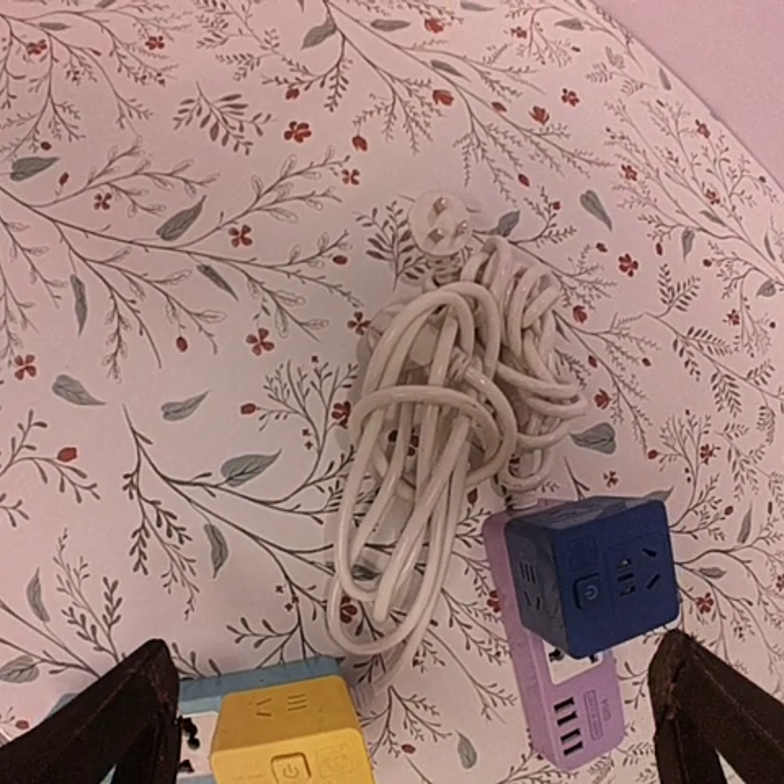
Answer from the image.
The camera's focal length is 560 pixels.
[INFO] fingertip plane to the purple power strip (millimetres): 101
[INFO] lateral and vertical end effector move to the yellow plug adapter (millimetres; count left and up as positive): (46, -105)
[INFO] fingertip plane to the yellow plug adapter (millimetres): 45
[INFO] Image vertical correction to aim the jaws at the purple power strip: down
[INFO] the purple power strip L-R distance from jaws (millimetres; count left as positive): -91
